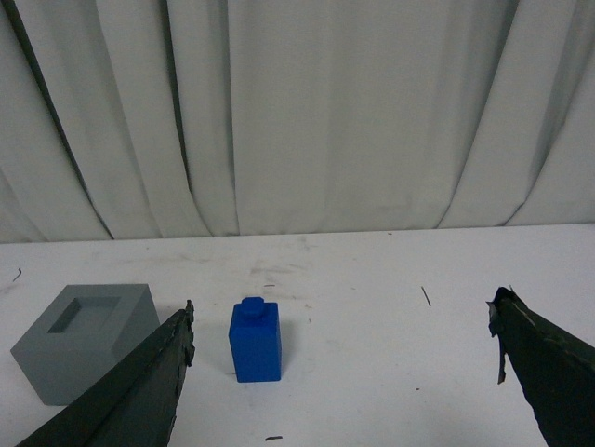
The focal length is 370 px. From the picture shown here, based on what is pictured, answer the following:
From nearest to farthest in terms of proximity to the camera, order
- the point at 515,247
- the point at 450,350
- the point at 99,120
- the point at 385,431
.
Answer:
the point at 385,431
the point at 450,350
the point at 99,120
the point at 515,247

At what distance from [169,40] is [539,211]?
61.0cm

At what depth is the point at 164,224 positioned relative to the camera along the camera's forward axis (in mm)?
590

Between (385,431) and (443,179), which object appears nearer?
(385,431)

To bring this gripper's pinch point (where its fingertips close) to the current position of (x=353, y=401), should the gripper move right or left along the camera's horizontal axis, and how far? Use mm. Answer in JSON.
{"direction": "right", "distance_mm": 46}

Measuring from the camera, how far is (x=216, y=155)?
1.706 feet

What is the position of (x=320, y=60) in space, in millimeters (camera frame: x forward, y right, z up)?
(456, 28, 207)

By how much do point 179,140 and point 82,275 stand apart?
0.244m

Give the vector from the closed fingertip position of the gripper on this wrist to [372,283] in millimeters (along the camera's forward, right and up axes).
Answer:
(407, 94, -54)

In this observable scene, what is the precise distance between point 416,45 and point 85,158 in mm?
459

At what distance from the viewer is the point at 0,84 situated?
1.447ft

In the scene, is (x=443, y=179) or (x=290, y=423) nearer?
(x=290, y=423)

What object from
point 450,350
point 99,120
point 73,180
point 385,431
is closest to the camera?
point 385,431

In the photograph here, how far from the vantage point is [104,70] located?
0.453m

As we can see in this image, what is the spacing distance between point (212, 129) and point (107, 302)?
0.254 metres

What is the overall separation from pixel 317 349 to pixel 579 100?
1.564 feet

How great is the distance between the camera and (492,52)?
1.538 feet

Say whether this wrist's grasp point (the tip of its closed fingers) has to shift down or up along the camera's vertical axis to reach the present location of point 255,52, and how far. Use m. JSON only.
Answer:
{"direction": "up", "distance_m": 0.234}

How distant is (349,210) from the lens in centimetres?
58.9

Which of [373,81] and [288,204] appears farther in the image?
[288,204]

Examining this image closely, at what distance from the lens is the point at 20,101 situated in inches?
17.91

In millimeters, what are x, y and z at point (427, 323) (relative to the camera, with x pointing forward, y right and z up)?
(442, 155, -114)

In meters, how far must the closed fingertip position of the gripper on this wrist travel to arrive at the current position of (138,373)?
0.048

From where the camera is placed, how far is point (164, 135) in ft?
1.608

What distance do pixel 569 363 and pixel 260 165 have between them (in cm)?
48.3

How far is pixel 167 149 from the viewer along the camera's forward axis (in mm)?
502

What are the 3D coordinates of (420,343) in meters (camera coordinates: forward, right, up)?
(0.417, 0.139, -0.130)
